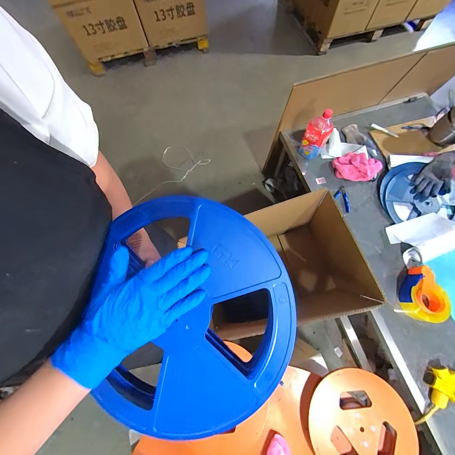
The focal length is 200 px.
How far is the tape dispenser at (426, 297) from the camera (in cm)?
67.3
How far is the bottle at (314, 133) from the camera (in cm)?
81.2
